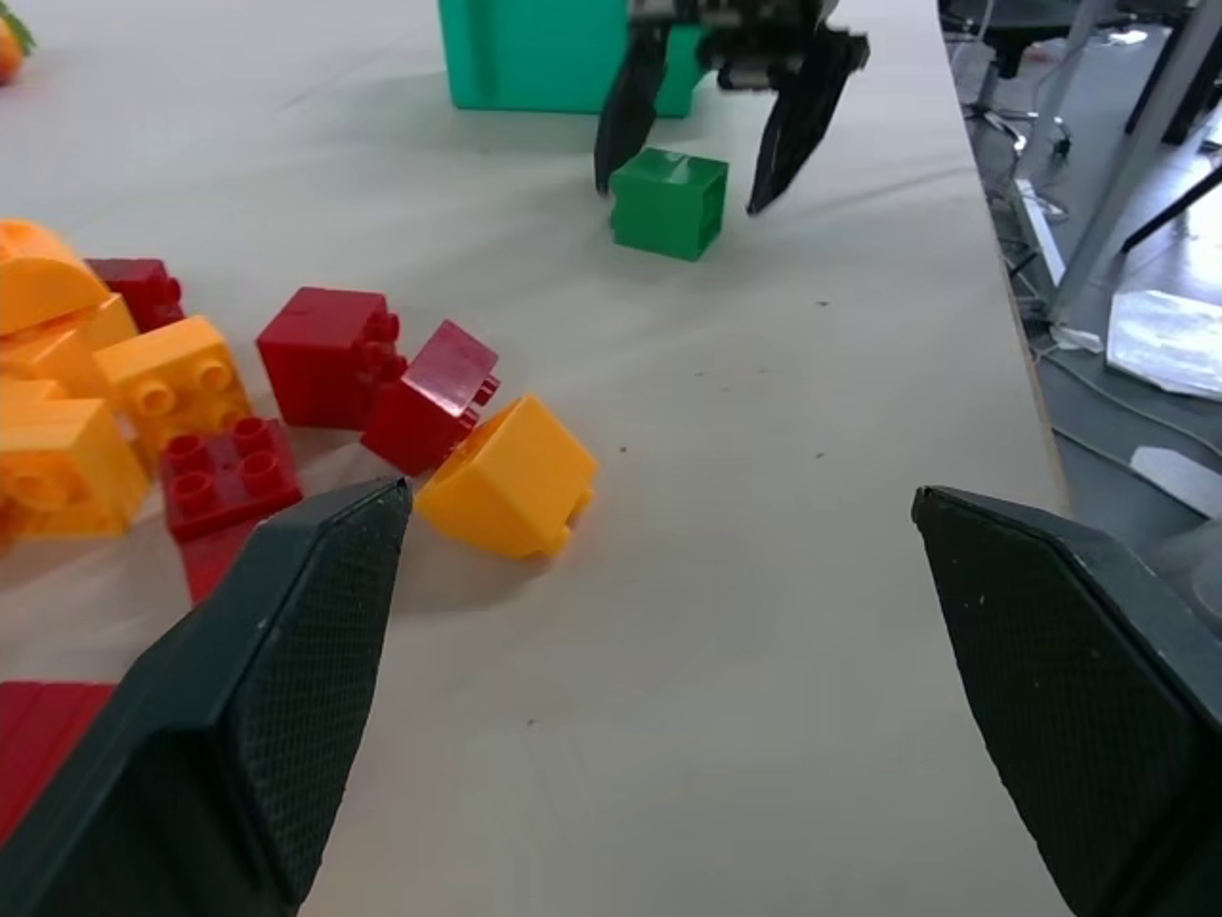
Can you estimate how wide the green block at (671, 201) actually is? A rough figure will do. 2 inches
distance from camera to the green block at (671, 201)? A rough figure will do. 12 inches
